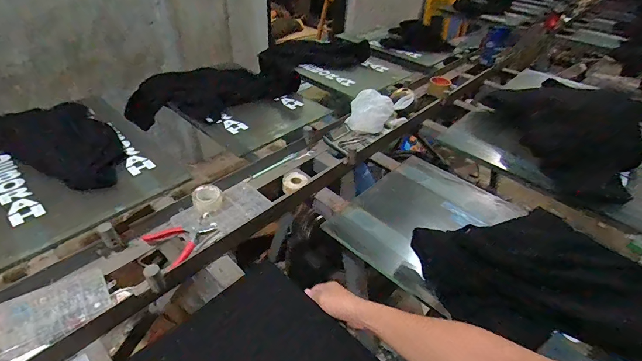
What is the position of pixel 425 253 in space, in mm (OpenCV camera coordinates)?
(212, 148, 657)

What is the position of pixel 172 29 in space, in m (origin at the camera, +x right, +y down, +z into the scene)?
(-0.825, -0.838, 1.805)

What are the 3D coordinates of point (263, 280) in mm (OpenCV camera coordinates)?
(-112, 194, 631)

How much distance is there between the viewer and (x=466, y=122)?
132.5 cm

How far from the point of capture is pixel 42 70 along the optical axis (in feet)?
4.92

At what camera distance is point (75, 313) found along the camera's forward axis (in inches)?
20.99

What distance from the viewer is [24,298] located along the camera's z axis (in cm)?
54.7

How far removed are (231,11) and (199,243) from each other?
1.88 metres

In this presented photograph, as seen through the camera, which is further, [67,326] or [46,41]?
[46,41]

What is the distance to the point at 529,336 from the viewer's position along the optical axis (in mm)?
596

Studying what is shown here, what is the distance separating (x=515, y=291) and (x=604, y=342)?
0.15m

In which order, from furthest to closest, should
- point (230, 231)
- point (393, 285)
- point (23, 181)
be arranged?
point (23, 181), point (230, 231), point (393, 285)

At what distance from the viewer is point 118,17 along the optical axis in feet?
5.27

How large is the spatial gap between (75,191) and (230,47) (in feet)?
5.32

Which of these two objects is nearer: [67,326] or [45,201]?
[67,326]

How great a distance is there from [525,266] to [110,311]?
74.3 centimetres

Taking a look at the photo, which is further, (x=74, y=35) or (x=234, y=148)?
(x=74, y=35)

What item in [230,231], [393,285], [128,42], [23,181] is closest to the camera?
[393,285]

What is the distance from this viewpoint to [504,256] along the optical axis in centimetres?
62.2

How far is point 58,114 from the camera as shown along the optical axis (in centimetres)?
99.3

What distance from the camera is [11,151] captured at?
2.856 ft

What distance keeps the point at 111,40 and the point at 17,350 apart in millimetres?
1592

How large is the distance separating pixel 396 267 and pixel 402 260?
21mm
